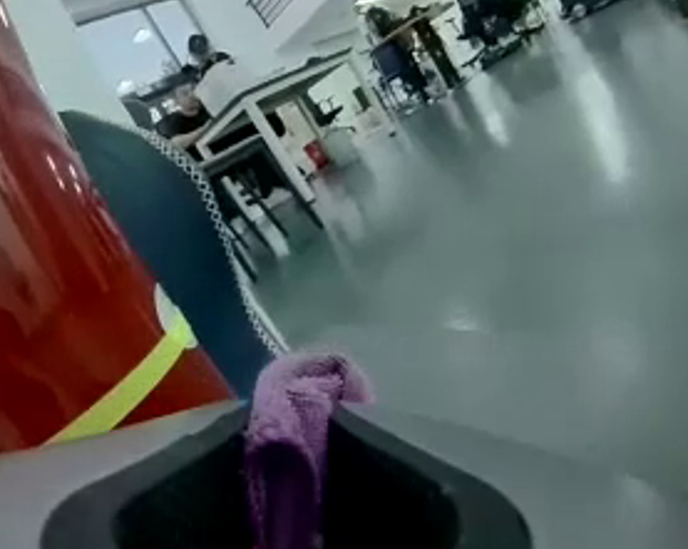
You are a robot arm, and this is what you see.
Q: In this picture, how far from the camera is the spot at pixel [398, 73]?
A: 10.8 feet
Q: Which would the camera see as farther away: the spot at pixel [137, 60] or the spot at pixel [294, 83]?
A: the spot at pixel [137, 60]
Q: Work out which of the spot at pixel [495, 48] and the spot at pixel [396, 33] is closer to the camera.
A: the spot at pixel [396, 33]
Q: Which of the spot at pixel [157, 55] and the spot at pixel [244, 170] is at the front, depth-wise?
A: the spot at pixel [244, 170]
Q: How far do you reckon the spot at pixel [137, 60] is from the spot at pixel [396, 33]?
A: 16.6 feet
